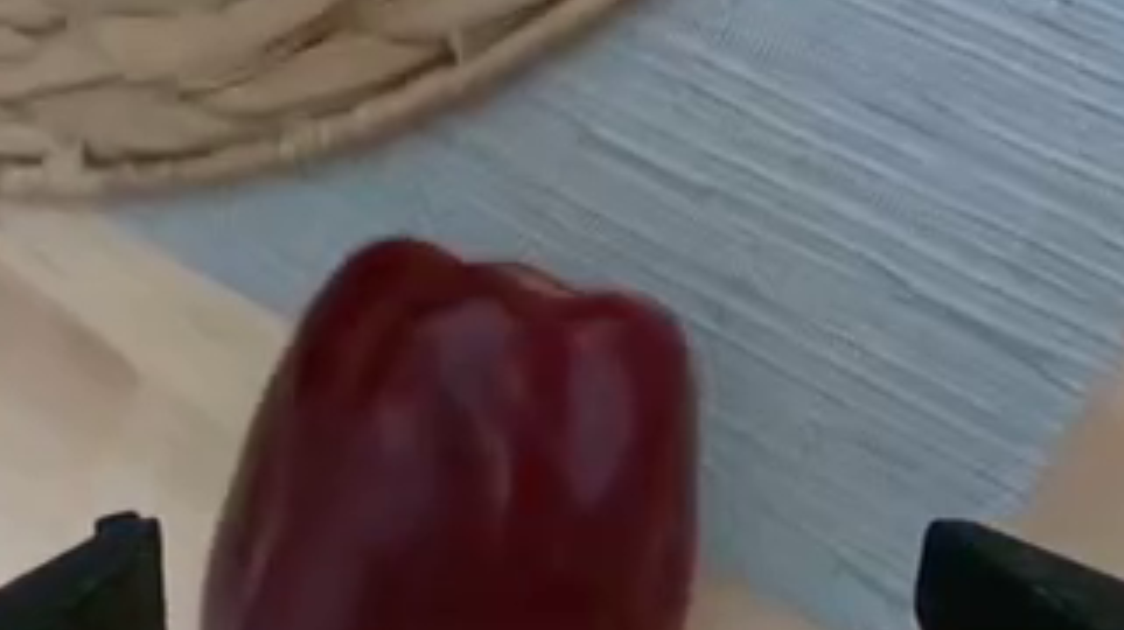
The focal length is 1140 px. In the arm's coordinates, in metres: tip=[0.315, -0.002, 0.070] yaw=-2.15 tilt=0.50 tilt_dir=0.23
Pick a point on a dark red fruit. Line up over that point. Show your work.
Dark red fruit: at (456, 565)
Spot straight below the gripper: (627, 523)
Error right in the picture ≈ -0.018 m
Error up in the picture ≈ -0.006 m
Picture right, in the arm's axes = (cos(yaw), sin(yaw)) = (cos(-2.15), sin(-2.15)) = (-0.547, -0.837)
Picture up, in the arm's axes = (-sin(yaw), cos(yaw)) = (0.837, -0.547)
Move = error right × picture right + error up × picture up = -0.018 × (-0.547, -0.837) + (-0.006) × (0.837, -0.547) = (0.005, 0.018) m
New position = tip + move = (0.315, -0.002) + (0.005, 0.018) = (0.320, 0.016) m
Length of the move = √(0.005² + 0.018²) = 0.019 m
Already lined up (within 0.02 m)? 0.019 < 0.02, so yes
